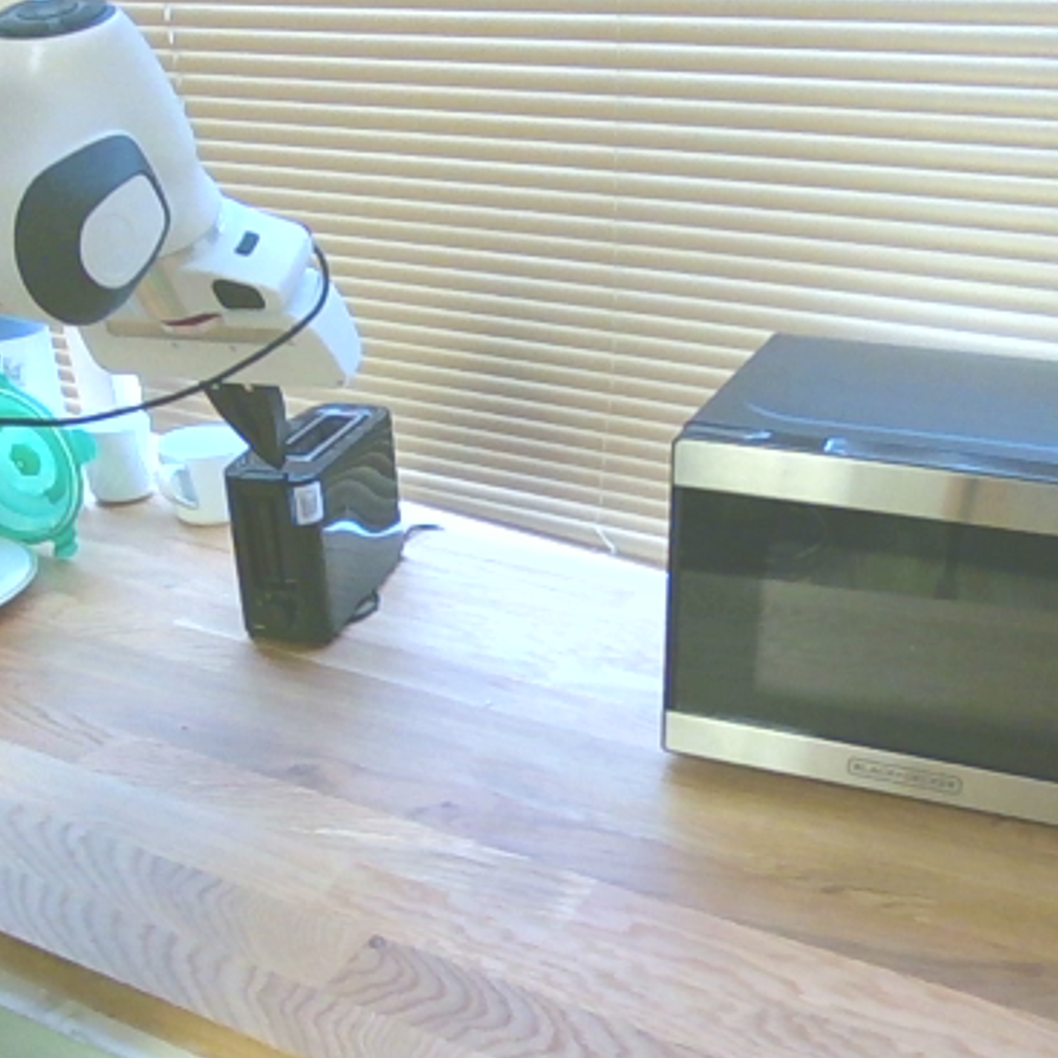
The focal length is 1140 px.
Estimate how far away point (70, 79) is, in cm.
59.5
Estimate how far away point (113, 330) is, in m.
0.79
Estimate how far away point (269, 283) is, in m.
0.71
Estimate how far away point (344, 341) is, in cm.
77.0
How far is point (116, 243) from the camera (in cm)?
61.7
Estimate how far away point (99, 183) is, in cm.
59.6
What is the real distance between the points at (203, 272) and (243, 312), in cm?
3.8
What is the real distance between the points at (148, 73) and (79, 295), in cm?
13.3
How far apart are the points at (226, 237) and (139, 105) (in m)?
0.10
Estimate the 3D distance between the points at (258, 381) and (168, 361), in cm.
6.2
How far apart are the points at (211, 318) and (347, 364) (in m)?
0.09
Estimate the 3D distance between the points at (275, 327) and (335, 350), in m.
0.04
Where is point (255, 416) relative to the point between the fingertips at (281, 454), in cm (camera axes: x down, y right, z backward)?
-1.8, -0.5, 5.0
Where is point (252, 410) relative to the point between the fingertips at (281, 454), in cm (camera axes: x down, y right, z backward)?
-2.1, -0.5, 5.5
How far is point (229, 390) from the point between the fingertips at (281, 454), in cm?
7.8
